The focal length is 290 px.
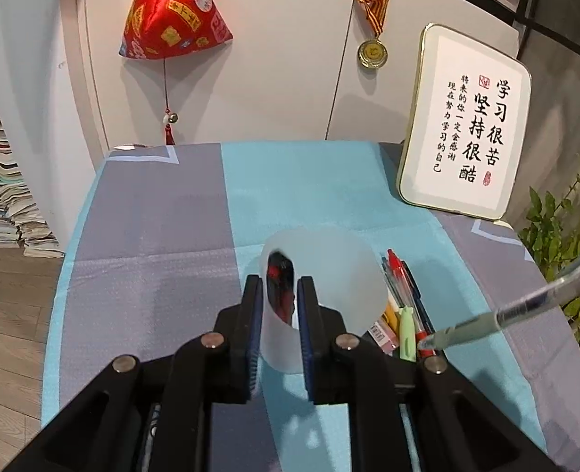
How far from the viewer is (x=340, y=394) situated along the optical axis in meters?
0.071

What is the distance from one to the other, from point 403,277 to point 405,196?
5.20 inches

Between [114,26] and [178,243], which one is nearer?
[178,243]

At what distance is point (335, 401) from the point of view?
7.2 centimetres

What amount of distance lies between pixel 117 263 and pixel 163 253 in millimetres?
49

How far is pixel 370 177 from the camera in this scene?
15.11 inches

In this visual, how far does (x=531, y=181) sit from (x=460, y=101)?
2.006 feet

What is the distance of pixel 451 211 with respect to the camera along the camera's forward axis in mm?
354

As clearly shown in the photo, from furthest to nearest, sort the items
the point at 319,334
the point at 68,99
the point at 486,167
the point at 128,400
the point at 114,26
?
the point at 68,99 > the point at 114,26 > the point at 486,167 > the point at 319,334 > the point at 128,400

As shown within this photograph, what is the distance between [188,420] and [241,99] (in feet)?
1.965

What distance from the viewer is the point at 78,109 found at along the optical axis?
1.367ft

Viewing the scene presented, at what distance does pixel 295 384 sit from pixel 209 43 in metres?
0.508

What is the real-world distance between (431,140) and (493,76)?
0.143 metres

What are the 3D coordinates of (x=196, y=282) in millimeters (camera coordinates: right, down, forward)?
(-83, 43, 247)

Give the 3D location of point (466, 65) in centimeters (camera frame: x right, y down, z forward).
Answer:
(23.1, -21.2, 27.4)

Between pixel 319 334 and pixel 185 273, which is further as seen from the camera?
pixel 185 273

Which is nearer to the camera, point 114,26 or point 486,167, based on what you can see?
point 486,167

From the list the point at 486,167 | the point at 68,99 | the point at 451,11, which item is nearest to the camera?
the point at 486,167

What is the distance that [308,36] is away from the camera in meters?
0.466

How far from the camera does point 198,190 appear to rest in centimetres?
32.3

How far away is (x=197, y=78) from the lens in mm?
491

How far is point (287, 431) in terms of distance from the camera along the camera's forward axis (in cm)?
17.6

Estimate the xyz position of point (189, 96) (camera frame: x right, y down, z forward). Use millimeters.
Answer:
(-206, -282, 519)
